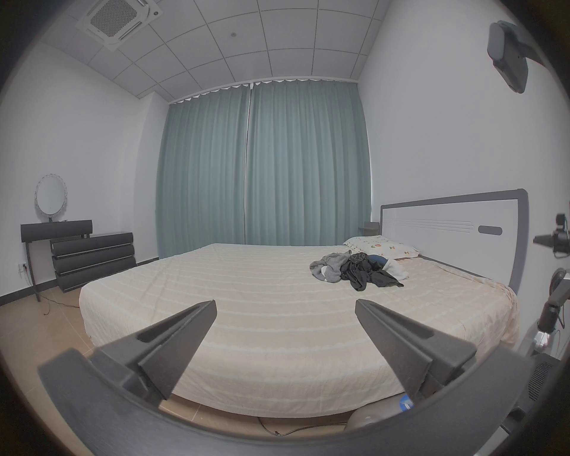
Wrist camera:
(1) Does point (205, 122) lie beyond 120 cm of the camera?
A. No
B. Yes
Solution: B. Yes
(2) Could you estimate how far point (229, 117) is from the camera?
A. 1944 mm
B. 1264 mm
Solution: A. 1944 mm
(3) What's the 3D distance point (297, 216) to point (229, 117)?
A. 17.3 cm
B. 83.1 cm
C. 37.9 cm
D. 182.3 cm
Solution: D. 182.3 cm
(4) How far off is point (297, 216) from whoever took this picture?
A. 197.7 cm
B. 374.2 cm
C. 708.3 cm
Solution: A. 197.7 cm
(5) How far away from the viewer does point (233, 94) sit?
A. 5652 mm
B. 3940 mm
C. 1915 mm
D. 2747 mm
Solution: C. 1915 mm
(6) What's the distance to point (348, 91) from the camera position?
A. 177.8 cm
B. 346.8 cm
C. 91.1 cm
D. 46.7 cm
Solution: A. 177.8 cm
